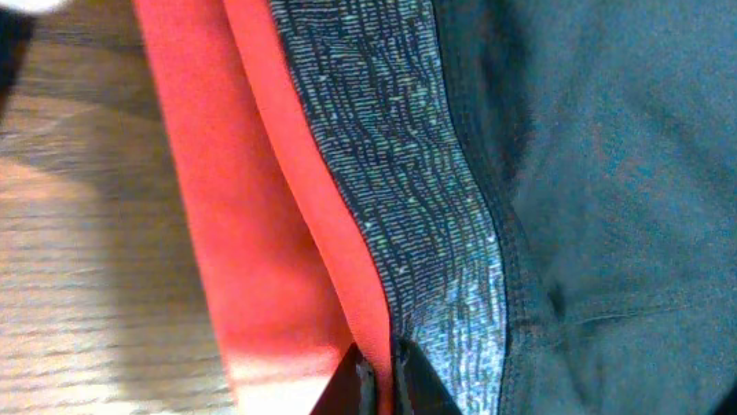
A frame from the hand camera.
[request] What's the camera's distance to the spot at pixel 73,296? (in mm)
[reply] 102mm, roughly.
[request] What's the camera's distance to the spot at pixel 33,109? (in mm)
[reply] 96mm, roughly.
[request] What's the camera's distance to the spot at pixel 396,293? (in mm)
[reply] 94mm, roughly.
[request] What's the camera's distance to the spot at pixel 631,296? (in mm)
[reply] 126mm, roughly.
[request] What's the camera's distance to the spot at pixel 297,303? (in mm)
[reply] 105mm, roughly.
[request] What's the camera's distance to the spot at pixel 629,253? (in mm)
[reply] 124mm, roughly.
